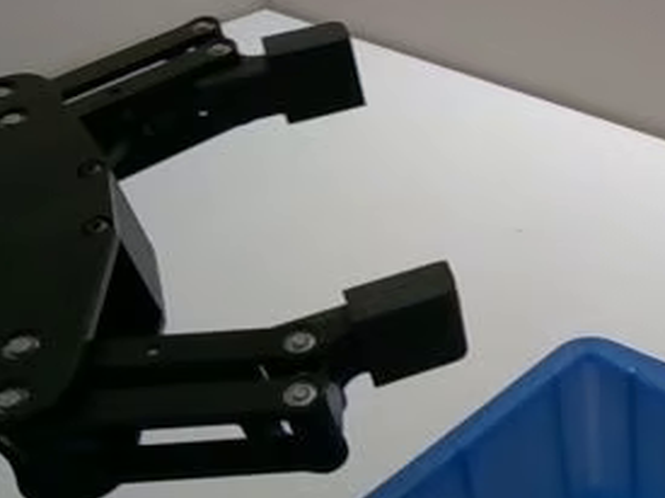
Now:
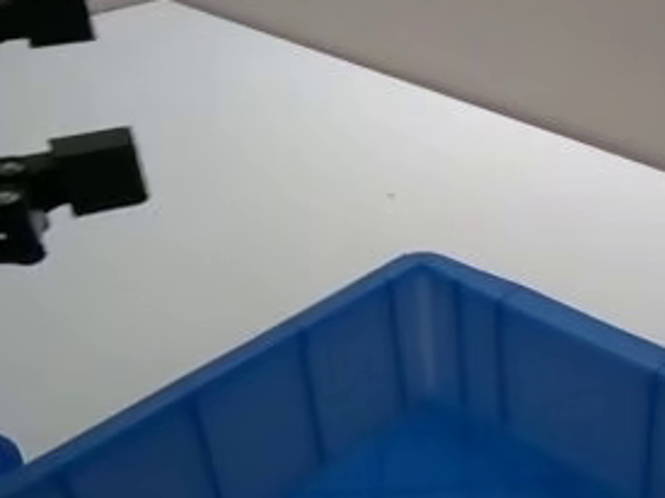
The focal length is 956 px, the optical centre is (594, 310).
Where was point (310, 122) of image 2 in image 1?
[429, 146]
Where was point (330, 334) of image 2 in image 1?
[493, 446]
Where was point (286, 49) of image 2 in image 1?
[396, 62]
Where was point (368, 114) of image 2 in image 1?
[490, 135]
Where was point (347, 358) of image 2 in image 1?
[511, 468]
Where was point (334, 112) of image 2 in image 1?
[454, 134]
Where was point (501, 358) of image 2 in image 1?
out of view
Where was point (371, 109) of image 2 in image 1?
[492, 129]
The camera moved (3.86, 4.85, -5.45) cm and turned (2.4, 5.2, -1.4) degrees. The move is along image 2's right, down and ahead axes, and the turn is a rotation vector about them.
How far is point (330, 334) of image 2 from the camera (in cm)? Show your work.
Same point in image 1: (493, 446)
Lens distortion: small
With the camera's turn undone = (493, 446) rotated by (-2.4, -5.2, 1.4) degrees = (399, 486)
Disparity in y = 486 - 334 = 152 px
Pixels from centre = 486 - 310 = 176 px
Depth = (focal length * move down - pixels from centre * move ahead) / disparity = (956 * 4.85 - 176 * (-5.45)) / 152 = (4636.6 - (-959.2)) / 152 = 5595.8 / 152 = 36.8 cm
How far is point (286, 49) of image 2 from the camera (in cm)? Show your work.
Same point in image 1: (396, 62)
Lens distortion: small
With the camera's turn undone = (396, 62) rotated by (-2.4, -5.2, 1.4) degrees = (312, 93)
Disparity in y = 93 - 49 = 44 px
Pixels from centre = 93 - 310 = -217 px
Depth = (focal length * move down - pixels from centre * move ahead) / disparity = (956 * 4.85 - (-217) * (-5.45)) / 44 = (4636.6 - 1182.65) / 44 = 3453.95 / 44 = 78.5 cm
